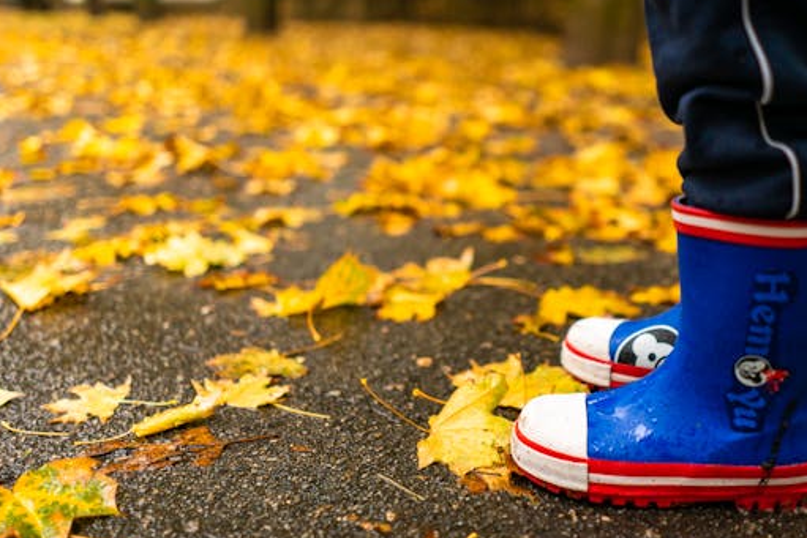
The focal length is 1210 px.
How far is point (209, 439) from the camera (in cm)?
76.7
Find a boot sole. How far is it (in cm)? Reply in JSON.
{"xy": [676, 480], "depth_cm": 68.4}
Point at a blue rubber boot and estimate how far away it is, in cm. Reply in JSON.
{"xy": [720, 376], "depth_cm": 67.3}
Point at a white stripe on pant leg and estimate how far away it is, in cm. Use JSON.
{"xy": [766, 93], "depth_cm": 60.6}
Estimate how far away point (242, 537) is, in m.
0.661
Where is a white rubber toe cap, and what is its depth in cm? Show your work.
Pixel: (553, 440)
Endpoints: (547, 395), (559, 486)
Size in the image = √((559 - 547)² + (486 - 395)²) = 92 px
Real size ≈ 5.3 cm
Distance from the camera = focal length × real size / size in the image = 1210 × 5.3 / 92 = 69.7 cm
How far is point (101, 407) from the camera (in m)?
0.803
